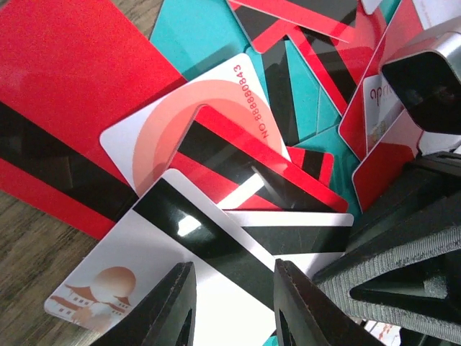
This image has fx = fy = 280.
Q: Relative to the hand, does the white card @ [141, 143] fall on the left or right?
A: left
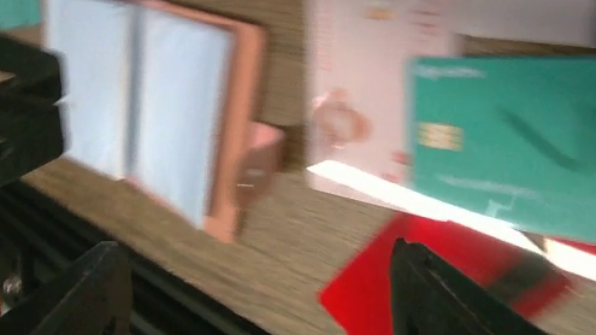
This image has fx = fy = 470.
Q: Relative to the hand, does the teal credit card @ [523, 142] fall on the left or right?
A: right
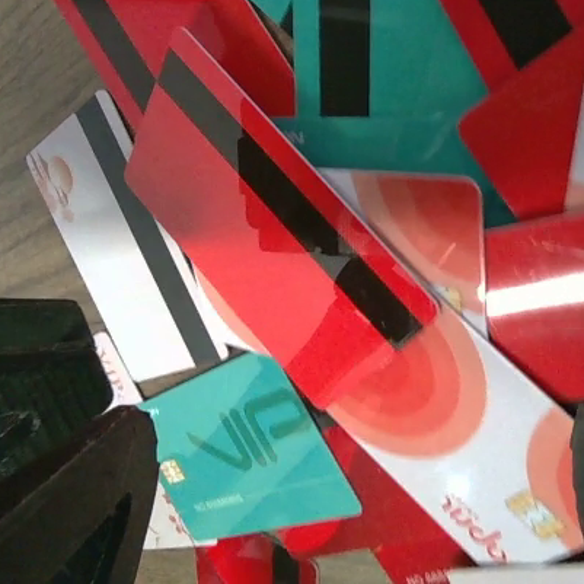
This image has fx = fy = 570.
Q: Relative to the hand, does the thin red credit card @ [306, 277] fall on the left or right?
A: left
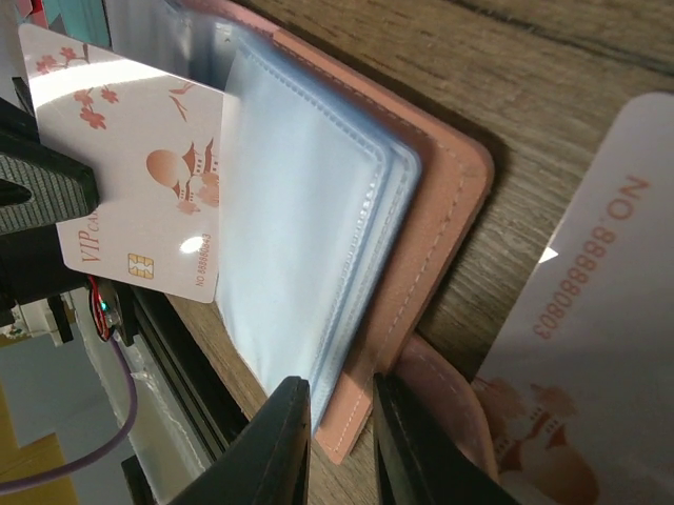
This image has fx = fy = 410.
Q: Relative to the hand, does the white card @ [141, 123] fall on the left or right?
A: left
